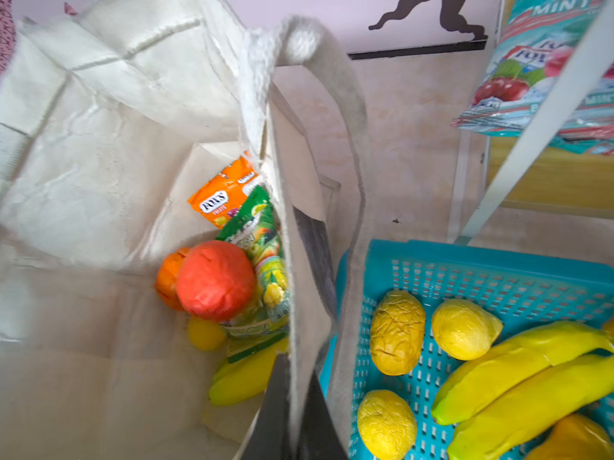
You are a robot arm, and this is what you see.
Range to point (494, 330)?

about 27.1 centimetres

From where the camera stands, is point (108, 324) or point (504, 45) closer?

point (504, 45)

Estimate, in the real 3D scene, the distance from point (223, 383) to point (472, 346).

about 25.3 centimetres

